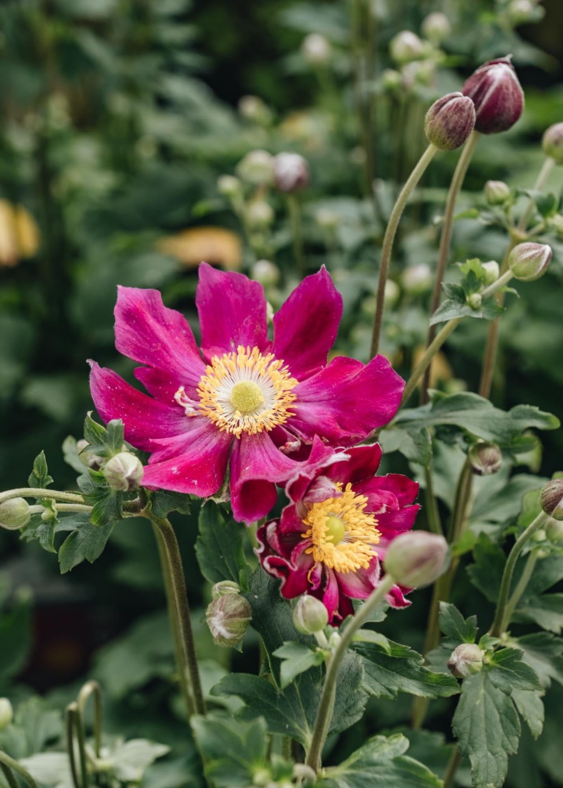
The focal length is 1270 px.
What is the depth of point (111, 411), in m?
0.273
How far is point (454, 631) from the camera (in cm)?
28.5
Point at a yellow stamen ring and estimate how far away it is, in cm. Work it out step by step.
Location: (246, 391)
Edges: (198, 394), (296, 384)
Apparent size = √((296 − 198)² + (394 − 384)²) = 99 px
Actual size ≈ 2.3 cm
Distance = focal length × actual size / apparent size = 1270 × 2.3 / 99 = 29.5 cm
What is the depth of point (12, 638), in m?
0.398
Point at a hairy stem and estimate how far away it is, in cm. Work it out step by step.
Location: (390, 240)
Edges: (370, 355), (428, 146)
Apparent size = √((428 − 370)² + (355 − 146)²) = 217 px
Actual size ≈ 5.0 cm
Distance = focal length × actual size / apparent size = 1270 × 5.0 / 217 = 29.3 cm
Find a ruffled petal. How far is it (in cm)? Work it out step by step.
Location: (308, 324)
Edges: (293, 376), (323, 266)
Apparent size = √((323 − 293)² + (376 − 266)²) = 114 px
Actual size ≈ 2.7 cm
Distance = focal length × actual size / apparent size = 1270 × 2.7 / 114 = 30.1 cm
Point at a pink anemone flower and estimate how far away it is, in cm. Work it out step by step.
Location: (239, 386)
Edges: (91, 388), (403, 384)
Apparent size = √((403 − 91)² + (388 − 384)²) = 312 px
Actual size ≈ 7.1 cm
Distance = focal length × actual size / apparent size = 1270 × 7.1 / 312 = 28.9 cm
